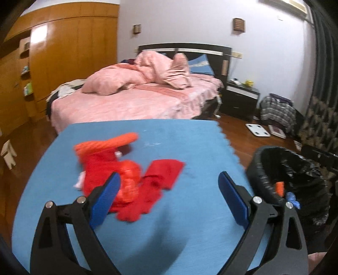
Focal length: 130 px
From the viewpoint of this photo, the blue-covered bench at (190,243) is 15 cm away.
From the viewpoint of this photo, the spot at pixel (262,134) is 138 cm away.
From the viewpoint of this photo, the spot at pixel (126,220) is 17 cm away.
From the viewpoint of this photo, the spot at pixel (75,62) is 195 cm away.
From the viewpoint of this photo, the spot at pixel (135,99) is 80 cm away.
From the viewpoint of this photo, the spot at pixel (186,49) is 190 cm away.
